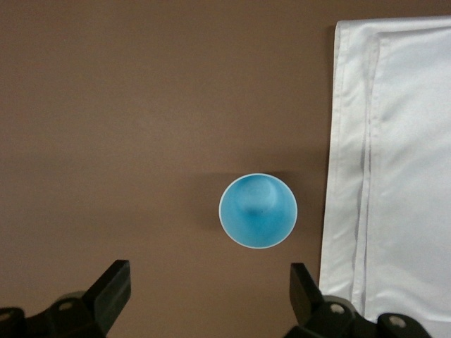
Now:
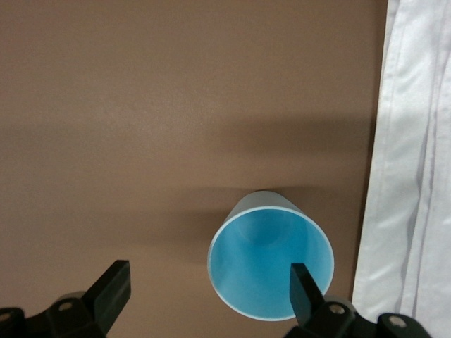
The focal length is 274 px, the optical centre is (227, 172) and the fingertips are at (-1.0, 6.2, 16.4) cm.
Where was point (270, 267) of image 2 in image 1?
[260, 227]
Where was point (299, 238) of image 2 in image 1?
[280, 206]
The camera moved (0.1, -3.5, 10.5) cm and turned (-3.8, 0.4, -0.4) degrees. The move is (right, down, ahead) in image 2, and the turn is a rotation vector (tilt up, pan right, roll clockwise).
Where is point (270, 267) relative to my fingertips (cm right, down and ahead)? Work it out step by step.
Same point in image 1: (260, 227)
Lens distortion: small
Corrected for the turn = (260, 227) rotated by (3.8, -0.4, 0.4) degrees = (257, 208)
Parallax in y = 208 - 267 = -59 px
Pixels from centre = 208 - 172 = 36 px
Depth = (focal length · move down - pixels from centre · move ahead) / parallax = (274 · (-3.5) - 36 · 10.5) / (-59) = (-959 - 378) / (-59) = -1337 / (-59) = 22.7 cm
Right of the camera = (x - centre x) · depth / focal length = (270 - 227) · 22.7 / 274 = 3.6 cm
Down from the camera = (y - centre y) · depth / focal length = (267 - 172) · 22.7 / 274 = 7.9 cm
Offset = (right, down, depth) - fingertips = (3.6, 7.9, 22.7) - (-1.0, 6.2, 16.4) = (4.6, 1.7, 6.3) cm
Between the fingers? no
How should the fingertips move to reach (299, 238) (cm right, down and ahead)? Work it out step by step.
Same point in image 1: (280, 206)
Lens distortion: small
Corrected for the turn = (280, 206) rotated by (3.8, -0.4, 0.4) degrees = (278, 188)
Parallax in y = 188 - 238 = -50 px
Pixels from centre = 188 - 172 = 16 px
Depth = (focal length · move down - pixels from centre · move ahead) / parallax = (274 · (-3.5) - 16 · 10.5) / (-50) = (-959 - 168) / (-50) = -1127 / (-50) = 22.5 cm
Right of the camera = (x - centre x) · depth / focal length = (299 - 227) · 22.5 / 274 = 5.9 cm
Down from the camera = (y - centre y) · depth / focal length = (238 - 172) · 22.5 / 274 = 5.4 cm
Offset = (right, down, depth) - fingertips = (5.9, 5.4, 22.5) - (-1.0, 6.2, 16.4) = (6.9, -0.8, 6.1) cm
Between the fingers? no
